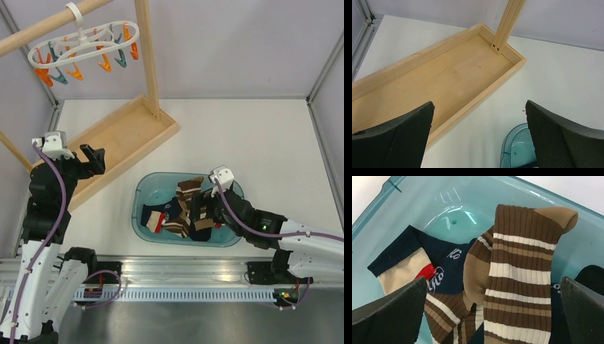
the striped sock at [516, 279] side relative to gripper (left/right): right
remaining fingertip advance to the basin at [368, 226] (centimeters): 13
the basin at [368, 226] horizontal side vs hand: left
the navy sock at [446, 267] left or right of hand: left
